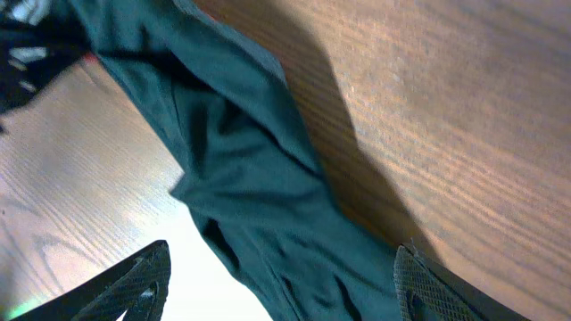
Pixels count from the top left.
Taken left-right from the claw, the dark garment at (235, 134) is located 1.6 inches to the left.
In this image, the depth of the dark garment is roughly 9.4 inches.
